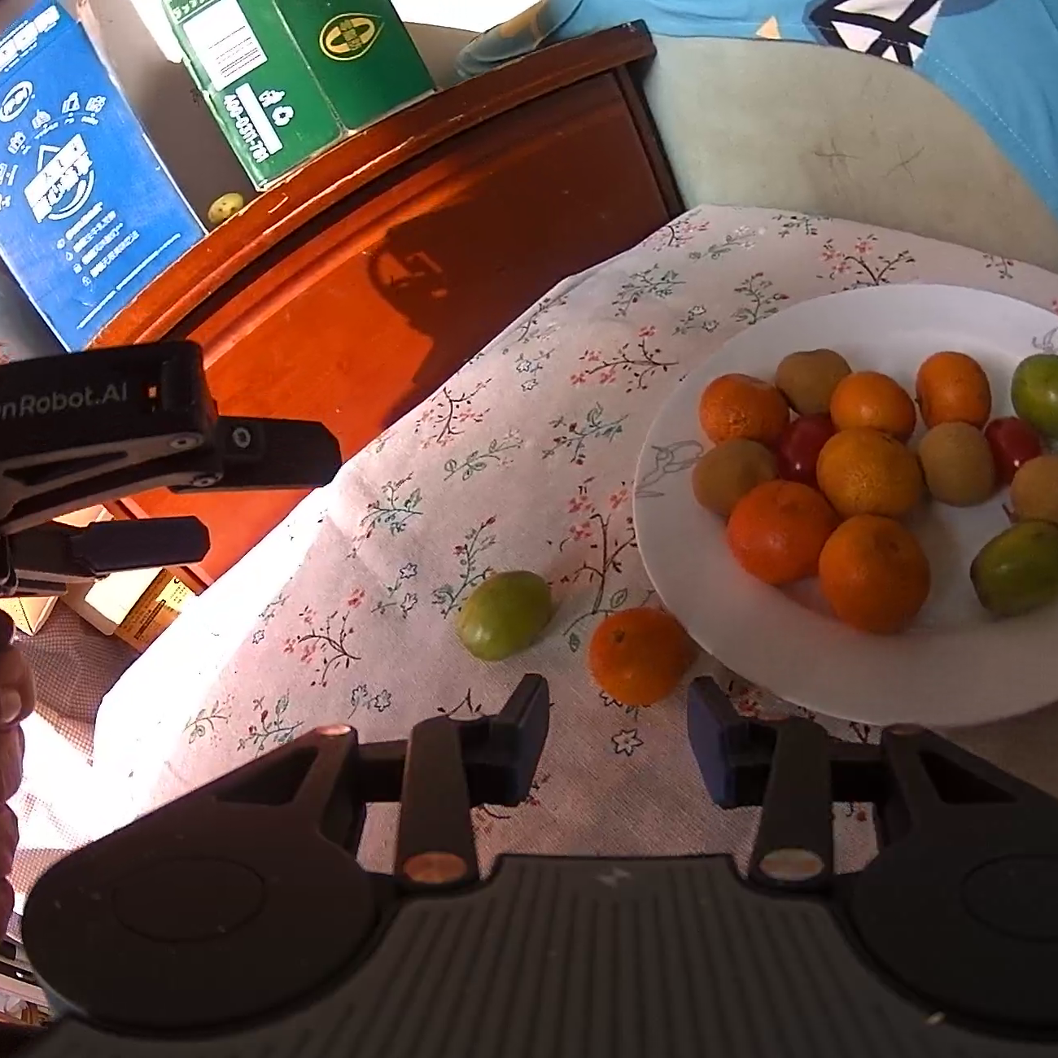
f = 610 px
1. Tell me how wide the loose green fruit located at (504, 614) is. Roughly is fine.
4 cm
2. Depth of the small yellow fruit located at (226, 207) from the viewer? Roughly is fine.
34 cm
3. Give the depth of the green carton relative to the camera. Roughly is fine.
21 cm
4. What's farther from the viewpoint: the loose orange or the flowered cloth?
the flowered cloth
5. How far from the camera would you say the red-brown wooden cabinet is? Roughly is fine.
33 cm
